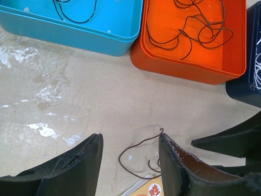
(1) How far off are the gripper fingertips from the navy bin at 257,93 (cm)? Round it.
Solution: 27cm
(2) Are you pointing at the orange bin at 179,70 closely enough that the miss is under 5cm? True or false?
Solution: false
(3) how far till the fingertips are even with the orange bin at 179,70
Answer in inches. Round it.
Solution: 6in
